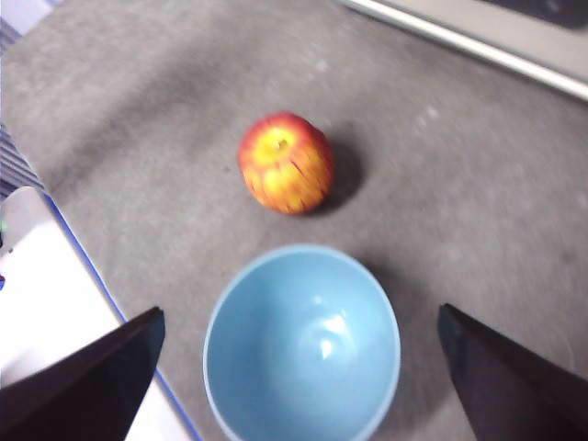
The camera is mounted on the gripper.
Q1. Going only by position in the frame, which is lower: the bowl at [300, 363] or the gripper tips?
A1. The bowl at [300, 363] is lower in the frame.

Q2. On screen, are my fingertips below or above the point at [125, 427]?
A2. In the image, the fingertips are above the point at [125, 427].

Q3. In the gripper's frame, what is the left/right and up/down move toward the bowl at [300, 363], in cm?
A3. Aligning the claw with the bowl at [300, 363] in the gripper frame takes 0.1 centimeters left and 12.7 centimeters down.

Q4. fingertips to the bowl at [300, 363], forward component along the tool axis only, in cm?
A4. In the pointing direction, the distance still to close between the jaws and the bowl at [300, 363] is 13.0 centimeters.

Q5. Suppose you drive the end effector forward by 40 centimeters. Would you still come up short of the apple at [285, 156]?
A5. No.

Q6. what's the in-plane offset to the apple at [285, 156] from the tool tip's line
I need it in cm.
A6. The horizontal and vertical correction to target the apple at [285, 156] is 1.2 centimeters left and 0.7 centimeters up.

